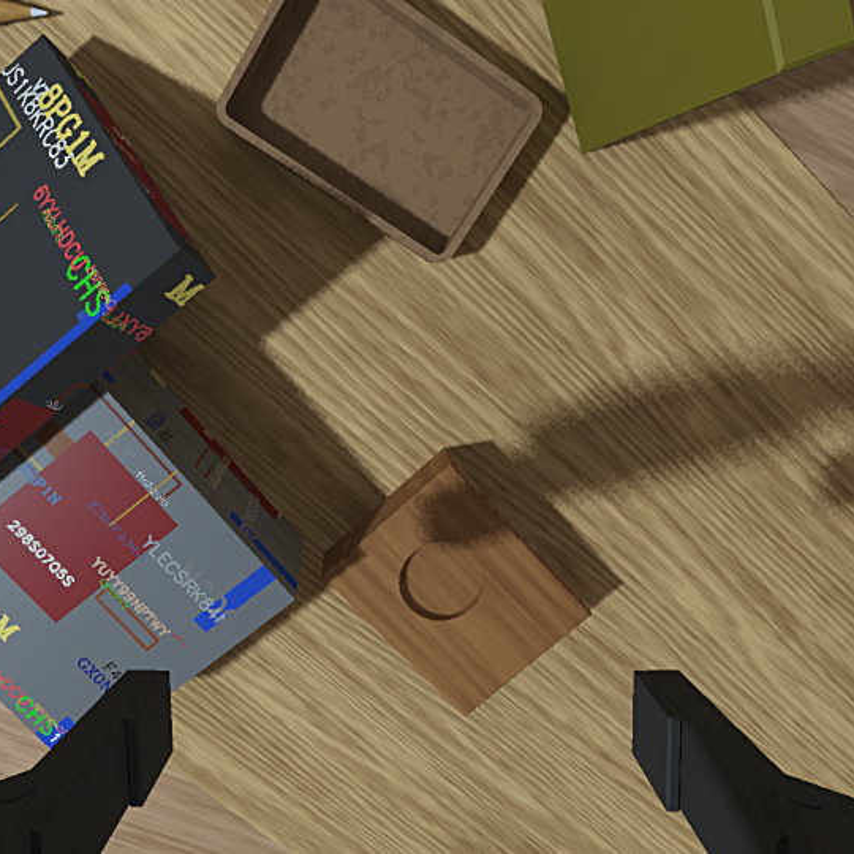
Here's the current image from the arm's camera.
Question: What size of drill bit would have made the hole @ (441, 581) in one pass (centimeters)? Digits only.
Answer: 2.5

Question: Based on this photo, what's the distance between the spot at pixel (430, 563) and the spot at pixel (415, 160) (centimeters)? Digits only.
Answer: 11.6

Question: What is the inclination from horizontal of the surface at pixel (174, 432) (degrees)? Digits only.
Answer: 90

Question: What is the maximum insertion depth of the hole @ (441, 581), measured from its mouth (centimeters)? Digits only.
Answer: 0.3

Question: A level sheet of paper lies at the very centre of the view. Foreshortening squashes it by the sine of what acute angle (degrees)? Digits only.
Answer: 75

